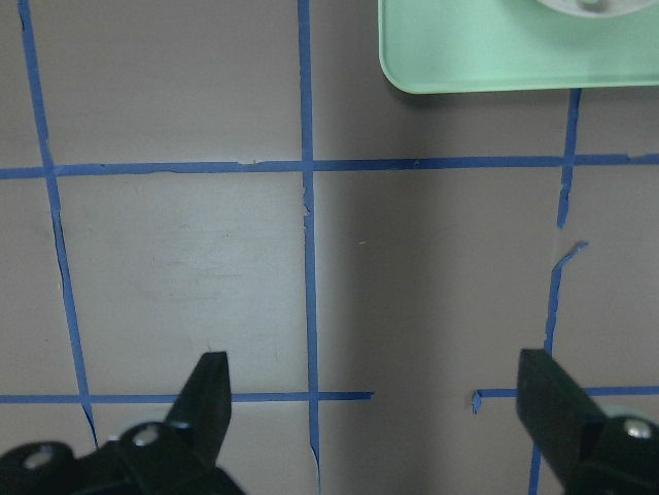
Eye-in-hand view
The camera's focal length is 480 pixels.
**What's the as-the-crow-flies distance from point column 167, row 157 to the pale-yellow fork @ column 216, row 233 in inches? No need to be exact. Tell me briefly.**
I don't see the pale-yellow fork anywhere in the frame.

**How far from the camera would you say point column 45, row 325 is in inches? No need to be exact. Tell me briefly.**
The camera is 19 inches from point column 45, row 325.

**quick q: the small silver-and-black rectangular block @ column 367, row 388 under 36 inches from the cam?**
I don't see a small silver-and-black rectangular block.

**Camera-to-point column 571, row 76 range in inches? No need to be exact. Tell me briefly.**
Somewhere near 17 inches.

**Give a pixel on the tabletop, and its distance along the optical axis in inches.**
column 185, row 259, 18 inches

